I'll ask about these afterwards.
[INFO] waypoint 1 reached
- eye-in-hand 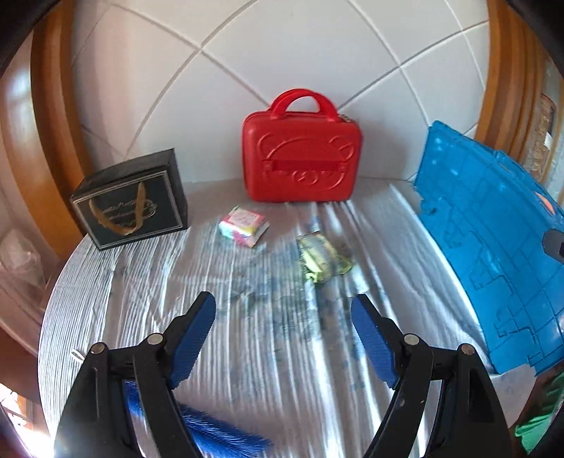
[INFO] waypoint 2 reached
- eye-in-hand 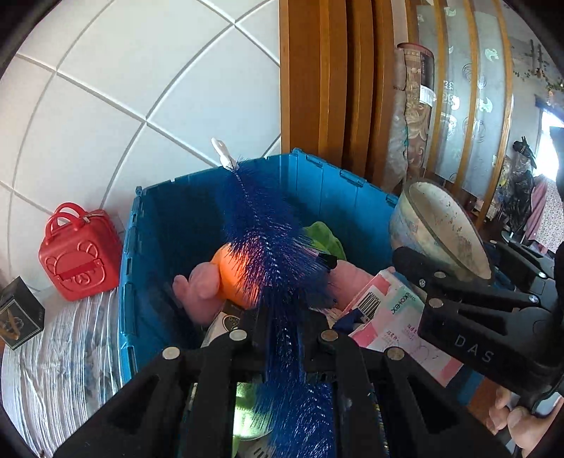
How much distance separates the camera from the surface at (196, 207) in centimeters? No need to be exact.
about 47 cm
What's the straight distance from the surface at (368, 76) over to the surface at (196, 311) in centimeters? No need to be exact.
about 86 cm
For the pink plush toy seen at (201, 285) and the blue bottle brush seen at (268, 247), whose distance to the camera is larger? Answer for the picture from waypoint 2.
the pink plush toy
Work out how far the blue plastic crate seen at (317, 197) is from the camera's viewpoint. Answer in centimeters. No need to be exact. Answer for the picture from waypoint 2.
about 47 cm
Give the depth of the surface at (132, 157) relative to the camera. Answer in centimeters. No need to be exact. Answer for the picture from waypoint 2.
about 51 cm
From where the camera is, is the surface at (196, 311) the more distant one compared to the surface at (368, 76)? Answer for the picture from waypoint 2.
no
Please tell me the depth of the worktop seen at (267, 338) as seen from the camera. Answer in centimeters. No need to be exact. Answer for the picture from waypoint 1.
about 32 cm
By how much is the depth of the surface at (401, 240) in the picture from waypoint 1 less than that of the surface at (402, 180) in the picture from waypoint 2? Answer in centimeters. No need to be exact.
43 cm
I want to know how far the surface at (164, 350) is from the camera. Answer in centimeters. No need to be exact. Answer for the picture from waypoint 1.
about 7 cm
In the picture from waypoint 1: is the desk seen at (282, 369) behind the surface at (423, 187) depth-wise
no
